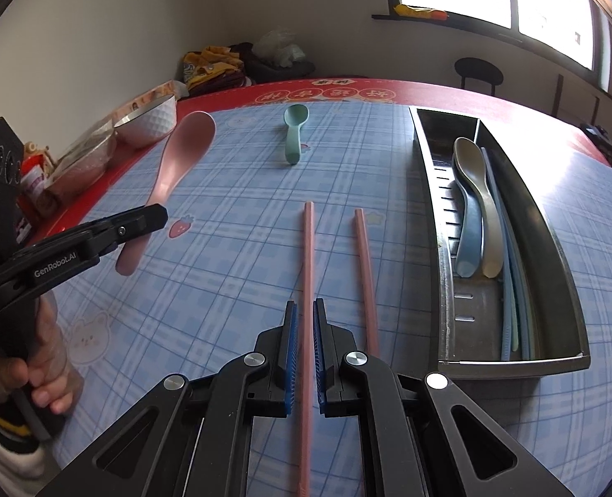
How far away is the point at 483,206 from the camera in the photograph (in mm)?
156

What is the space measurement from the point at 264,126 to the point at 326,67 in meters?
1.030

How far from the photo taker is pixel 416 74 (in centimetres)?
94.5

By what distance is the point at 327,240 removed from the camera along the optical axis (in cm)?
18.5

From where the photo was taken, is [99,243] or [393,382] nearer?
[393,382]

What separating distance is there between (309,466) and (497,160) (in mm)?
287

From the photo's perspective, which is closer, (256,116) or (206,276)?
(206,276)

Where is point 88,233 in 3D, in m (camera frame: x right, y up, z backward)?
(-0.113, 0.008, -0.097)

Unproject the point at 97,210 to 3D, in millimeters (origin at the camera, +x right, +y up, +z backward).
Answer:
(-320, 59, -293)

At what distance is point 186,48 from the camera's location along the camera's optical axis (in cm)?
78.4

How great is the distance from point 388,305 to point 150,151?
475mm

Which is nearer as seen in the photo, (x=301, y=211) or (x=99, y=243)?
(x=99, y=243)

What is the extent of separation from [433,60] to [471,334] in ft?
4.269

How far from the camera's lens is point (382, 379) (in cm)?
6.7

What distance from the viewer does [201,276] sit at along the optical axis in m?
0.180

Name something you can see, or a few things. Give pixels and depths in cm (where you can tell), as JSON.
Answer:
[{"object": "steel tray", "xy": [552, 240]}, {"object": "green spoon", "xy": [292, 133], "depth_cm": 27.5}, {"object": "foil-covered dish", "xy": [84, 156]}, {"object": "beige spoon", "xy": [473, 180], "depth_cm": 17.8}]

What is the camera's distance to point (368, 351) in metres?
0.128

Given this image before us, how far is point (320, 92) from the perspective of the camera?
17.73 inches
